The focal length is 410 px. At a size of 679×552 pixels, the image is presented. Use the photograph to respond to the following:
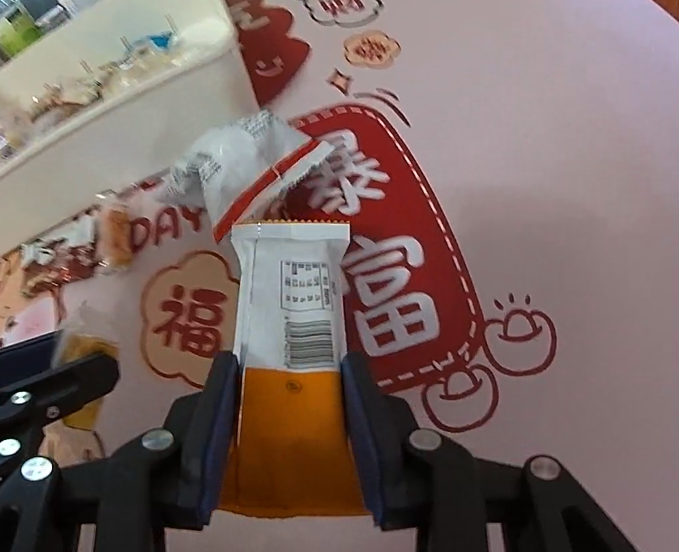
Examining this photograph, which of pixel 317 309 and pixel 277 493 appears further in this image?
pixel 317 309

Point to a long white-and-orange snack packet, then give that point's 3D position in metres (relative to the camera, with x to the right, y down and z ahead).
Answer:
(291, 323), at (-0.016, 0.016, 0.131)

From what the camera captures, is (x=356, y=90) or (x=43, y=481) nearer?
(x=43, y=481)

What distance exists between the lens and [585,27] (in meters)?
0.302

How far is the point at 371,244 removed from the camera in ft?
0.790

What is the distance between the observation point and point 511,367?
19.8 centimetres

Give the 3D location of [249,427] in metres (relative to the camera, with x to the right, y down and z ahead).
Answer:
(-0.024, 0.042, 0.106)

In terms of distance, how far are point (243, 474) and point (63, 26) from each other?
1.603ft

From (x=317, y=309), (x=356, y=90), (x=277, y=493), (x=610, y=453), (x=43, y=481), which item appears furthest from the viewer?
(x=356, y=90)

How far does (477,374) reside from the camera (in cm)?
20.0

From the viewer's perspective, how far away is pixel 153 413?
0.215 metres

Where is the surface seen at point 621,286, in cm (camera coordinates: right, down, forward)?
(17.2, 0.8, 20.3)

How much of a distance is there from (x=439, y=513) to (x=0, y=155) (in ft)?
1.416

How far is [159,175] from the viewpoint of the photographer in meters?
0.291

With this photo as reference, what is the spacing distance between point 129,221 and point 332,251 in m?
0.191

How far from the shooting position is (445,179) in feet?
0.827

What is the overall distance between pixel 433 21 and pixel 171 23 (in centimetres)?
29.1

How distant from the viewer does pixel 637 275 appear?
0.669 feet
